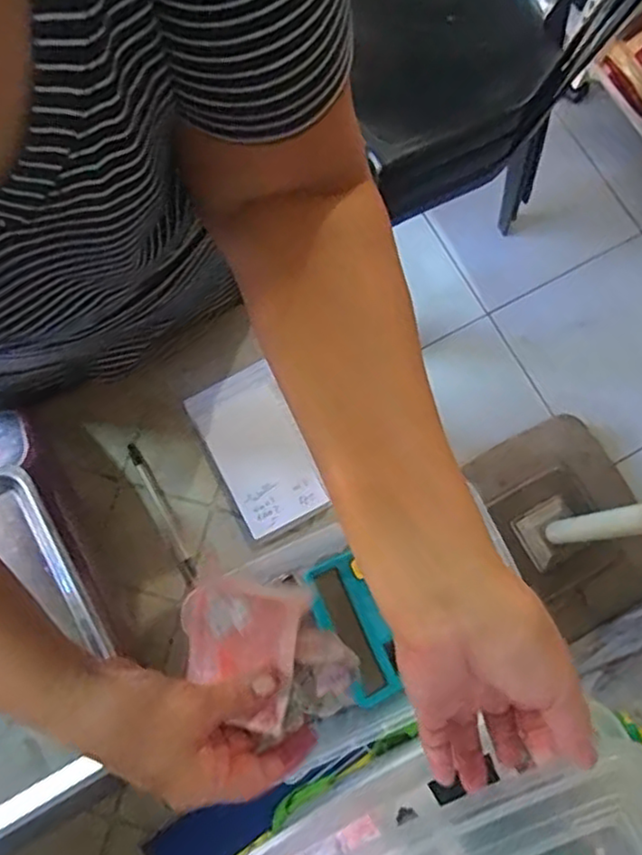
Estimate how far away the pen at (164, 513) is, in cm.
61.4
